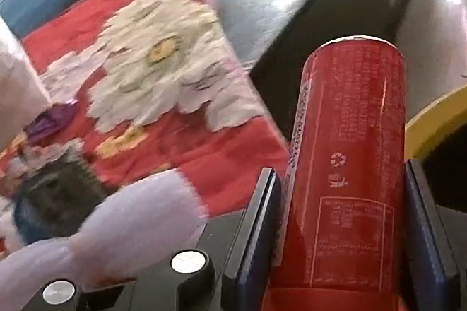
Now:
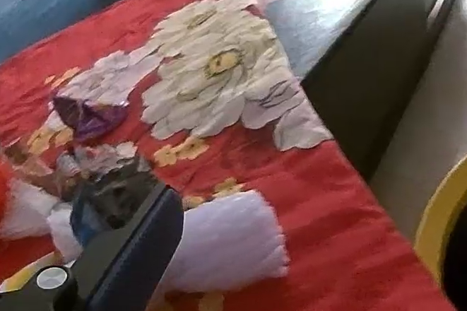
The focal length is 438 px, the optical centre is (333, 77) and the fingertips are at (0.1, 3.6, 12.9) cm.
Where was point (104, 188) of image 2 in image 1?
[38, 182]
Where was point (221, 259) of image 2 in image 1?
[143, 243]
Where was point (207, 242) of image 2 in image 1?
[126, 226]
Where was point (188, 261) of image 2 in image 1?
[111, 247]
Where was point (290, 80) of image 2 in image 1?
[223, 61]
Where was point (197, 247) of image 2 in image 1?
[117, 232]
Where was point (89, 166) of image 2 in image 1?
[35, 165]
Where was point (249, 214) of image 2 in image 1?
[165, 194]
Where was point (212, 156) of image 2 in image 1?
[150, 144]
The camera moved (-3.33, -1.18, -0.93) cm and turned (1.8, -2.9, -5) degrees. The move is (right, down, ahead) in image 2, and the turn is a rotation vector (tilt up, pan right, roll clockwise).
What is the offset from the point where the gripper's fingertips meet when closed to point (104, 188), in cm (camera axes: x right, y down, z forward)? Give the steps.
Same point in image 1: (38, 182)
Lens distortion: too large to triangulate
Estimated depth ≈ 22.8 cm
Right of the camera ≈ -13.6 cm
Down from the camera ≈ 6.6 cm
From the fingertips = (right, down, depth) − fingertips = (-13.6, 6.6, 22.8) − (0.1, 3.6, 12.9) = (-13.7, 3.0, 9.9) cm
If I closed now, would that point be between the fingertips? no
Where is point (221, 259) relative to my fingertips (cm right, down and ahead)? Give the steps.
Same point in image 1: (143, 243)
Lens distortion: too large to triangulate
Estimated depth ≈ 19.6 cm
Right of the camera ≈ -5.5 cm
Down from the camera ≈ 8.9 cm
From the fingertips = (right, down, depth) − fingertips = (-5.5, 8.9, 19.6) − (0.1, 3.6, 12.9) = (-5.6, 5.3, 6.7) cm
If I closed now, would that point be between the fingertips? no
